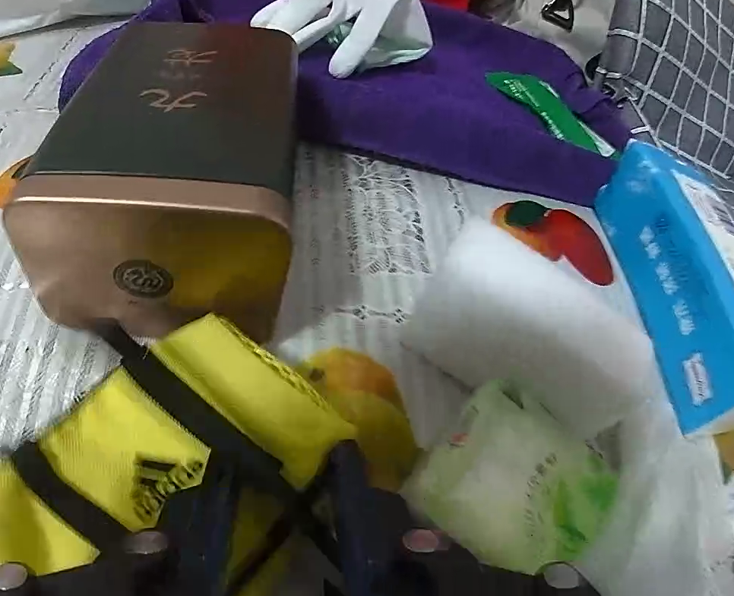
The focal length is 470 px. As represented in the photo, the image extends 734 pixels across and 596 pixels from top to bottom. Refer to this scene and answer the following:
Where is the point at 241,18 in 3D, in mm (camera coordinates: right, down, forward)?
(-86, -217, 304)

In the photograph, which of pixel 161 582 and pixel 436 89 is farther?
pixel 436 89

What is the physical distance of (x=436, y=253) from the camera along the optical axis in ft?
0.676

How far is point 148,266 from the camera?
0.380 feet

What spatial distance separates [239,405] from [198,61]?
119mm

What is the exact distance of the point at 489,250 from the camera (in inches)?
5.54

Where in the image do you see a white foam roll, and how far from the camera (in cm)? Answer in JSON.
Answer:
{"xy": [518, 323], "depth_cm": 13.6}

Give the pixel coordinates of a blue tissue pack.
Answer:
(693, 293)

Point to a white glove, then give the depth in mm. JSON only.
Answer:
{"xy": [352, 19], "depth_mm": 267}

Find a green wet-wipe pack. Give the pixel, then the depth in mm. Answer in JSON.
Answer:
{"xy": [510, 491], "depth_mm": 124}

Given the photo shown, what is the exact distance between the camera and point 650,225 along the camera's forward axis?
222mm

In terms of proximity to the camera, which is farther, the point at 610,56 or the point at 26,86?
the point at 610,56

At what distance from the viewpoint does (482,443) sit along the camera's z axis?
0.129m

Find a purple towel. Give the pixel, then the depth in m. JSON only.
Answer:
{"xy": [442, 103], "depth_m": 0.217}

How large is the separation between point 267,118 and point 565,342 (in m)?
0.110

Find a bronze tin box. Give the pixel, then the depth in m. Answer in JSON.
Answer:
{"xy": [169, 179], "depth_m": 0.105}

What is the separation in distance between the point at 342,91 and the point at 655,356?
0.207 meters

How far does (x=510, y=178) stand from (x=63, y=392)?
23.5 centimetres

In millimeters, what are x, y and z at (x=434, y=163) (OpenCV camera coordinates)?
(36, -69, 233)

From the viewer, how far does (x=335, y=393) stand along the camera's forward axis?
0.501 ft

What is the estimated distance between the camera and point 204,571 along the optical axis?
0.067 meters

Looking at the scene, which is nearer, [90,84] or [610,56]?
[90,84]

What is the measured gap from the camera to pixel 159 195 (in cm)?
10.3
